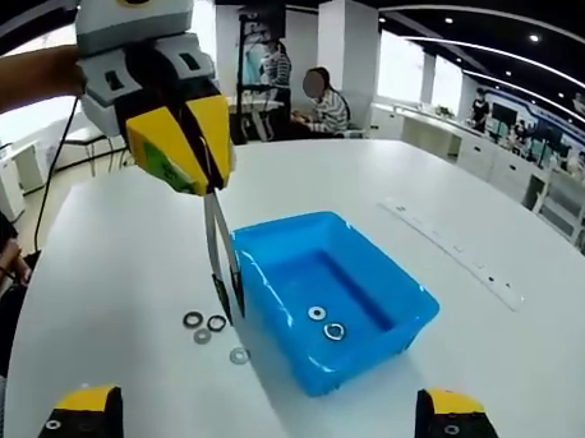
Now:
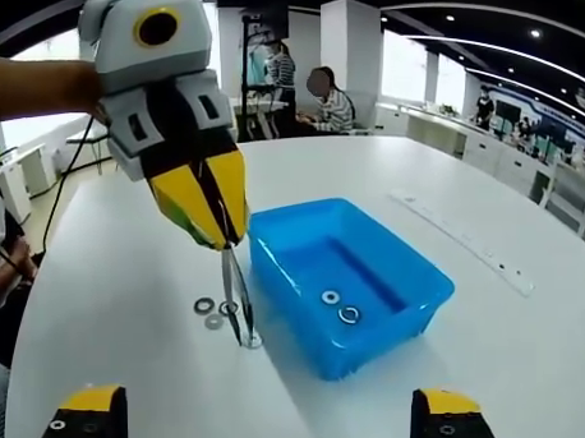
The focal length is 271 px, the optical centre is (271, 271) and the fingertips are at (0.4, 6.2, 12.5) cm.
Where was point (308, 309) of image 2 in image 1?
[294, 325]
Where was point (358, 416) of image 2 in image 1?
[343, 430]
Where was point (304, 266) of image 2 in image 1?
[291, 280]
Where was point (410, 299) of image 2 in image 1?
[396, 316]
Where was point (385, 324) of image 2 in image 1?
[369, 342]
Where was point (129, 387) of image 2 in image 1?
[124, 388]
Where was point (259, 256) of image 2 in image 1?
[247, 269]
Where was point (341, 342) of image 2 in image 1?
[323, 365]
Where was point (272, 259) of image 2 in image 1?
[259, 273]
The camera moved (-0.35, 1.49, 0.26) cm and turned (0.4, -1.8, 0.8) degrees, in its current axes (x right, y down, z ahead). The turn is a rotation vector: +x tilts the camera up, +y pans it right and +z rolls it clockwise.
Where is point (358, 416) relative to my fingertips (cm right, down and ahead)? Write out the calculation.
In image 1: (343, 430)
Lens distortion: too large to triangulate
Depth by eye: about 15.7 cm
Right of the camera: about 5.8 cm
Down from the camera: about 9.8 cm
Offset = (right, down, depth) - fingertips = (5.8, 9.8, 15.7) - (0.4, 6.2, 12.5) = (5.4, 3.6, 3.2) cm
Between the fingers? no
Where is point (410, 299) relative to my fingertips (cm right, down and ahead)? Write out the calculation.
In image 1: (396, 316)
Lens distortion: significant, but it mostly cancels in the depth
Without the rotation = (396, 316) rotated by (-0.4, 1.8, -0.8) degrees = (407, 317)
Parallax in y = 317 - 299 = 18 px
Pixels from centre = 317 - 271 = 46 px
Depth = (focal length * move down - pixels from centre * move ahead) / parallax = (271 * 1.49 - 46 * 0.26) / 18 = (403.79 - 11.96) / 18 = 391.83 / 18 = 21.8 cm
Right of the camera: about 12.4 cm
Down from the camera: about 2.5 cm
Offset = (right, down, depth) - fingertips = (12.4, 2.5, 21.8) - (0.4, 6.2, 12.5) = (12.0, -3.7, 9.3) cm
Between the fingers? no
